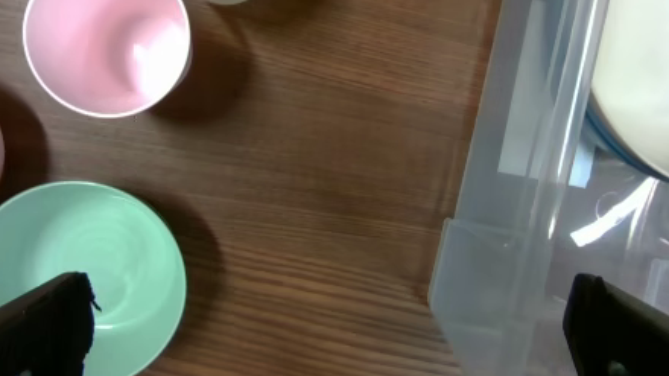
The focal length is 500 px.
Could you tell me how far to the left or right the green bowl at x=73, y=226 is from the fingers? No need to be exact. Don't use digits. left: one hundred sixty-three millimetres
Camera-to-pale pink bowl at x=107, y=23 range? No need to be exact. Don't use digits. three hundred millimetres
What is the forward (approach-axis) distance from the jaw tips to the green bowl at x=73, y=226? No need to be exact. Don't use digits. one hundred eighty millimetres
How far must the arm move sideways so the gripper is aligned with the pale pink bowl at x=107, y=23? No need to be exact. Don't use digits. left: one hundred thirty-seven millimetres
